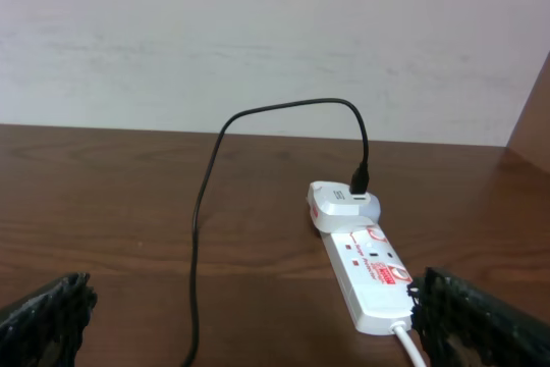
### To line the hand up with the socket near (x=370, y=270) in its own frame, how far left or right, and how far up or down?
112 mm right; 126 mm down

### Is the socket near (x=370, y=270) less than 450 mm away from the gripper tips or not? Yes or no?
yes

